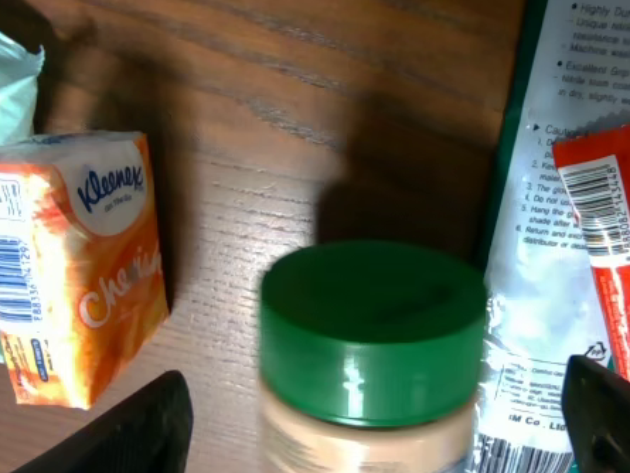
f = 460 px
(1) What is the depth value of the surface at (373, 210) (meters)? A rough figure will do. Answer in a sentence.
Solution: The camera is separated from the surface at (373, 210) by 0.16 m.
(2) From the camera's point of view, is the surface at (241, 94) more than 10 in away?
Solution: nope
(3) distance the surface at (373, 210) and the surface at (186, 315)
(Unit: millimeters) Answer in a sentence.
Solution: The Euclidean distance from the surface at (373, 210) to the surface at (186, 315) measures 85 mm.
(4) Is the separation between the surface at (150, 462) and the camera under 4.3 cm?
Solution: nope
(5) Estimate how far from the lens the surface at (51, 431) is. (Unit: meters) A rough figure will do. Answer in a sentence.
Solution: From the lens, the surface at (51, 431) is about 0.22 m away.
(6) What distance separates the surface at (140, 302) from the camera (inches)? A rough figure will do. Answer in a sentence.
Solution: The surface at (140, 302) lies at roughly 6 in from the camera.
